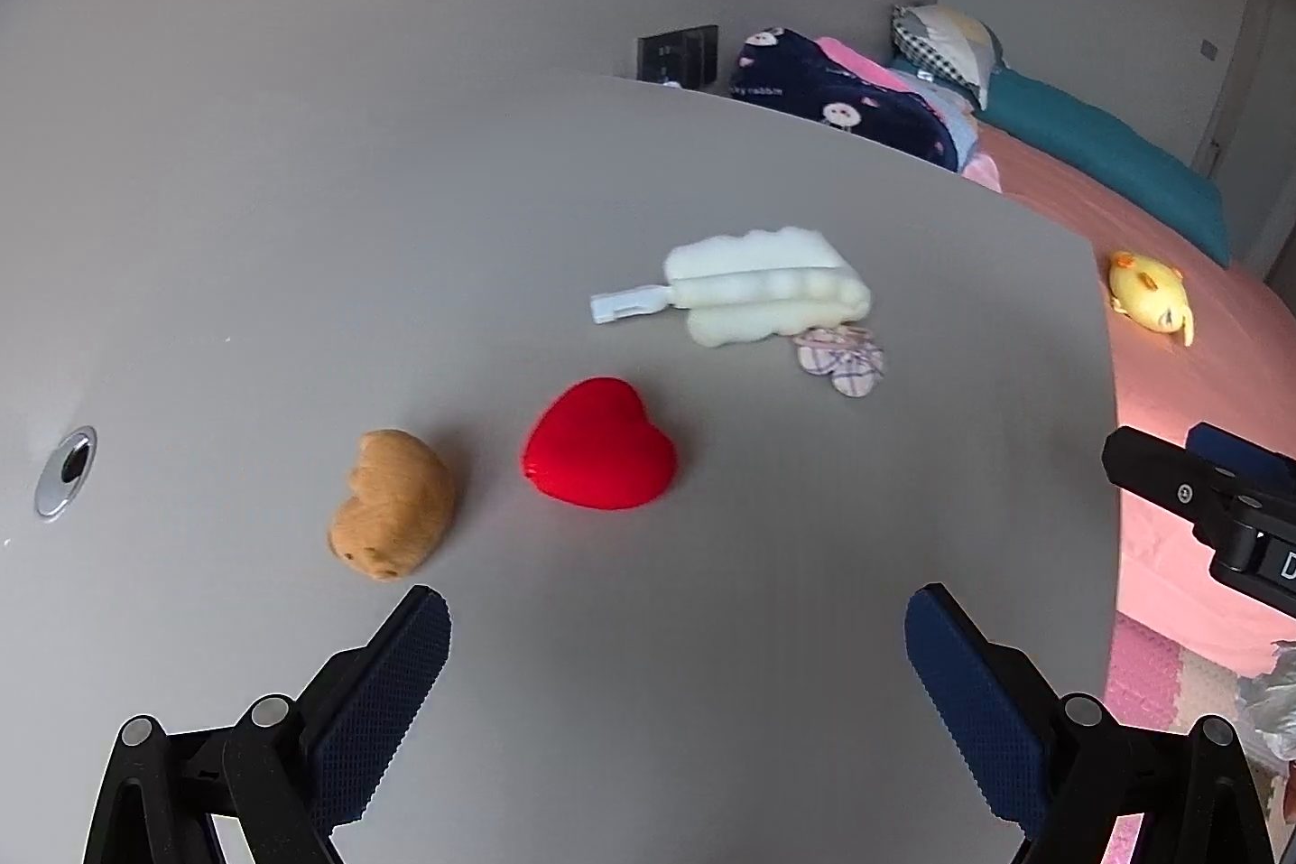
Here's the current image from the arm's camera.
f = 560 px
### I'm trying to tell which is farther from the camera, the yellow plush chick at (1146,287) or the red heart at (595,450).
yellow plush chick

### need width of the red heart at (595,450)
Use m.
0.040

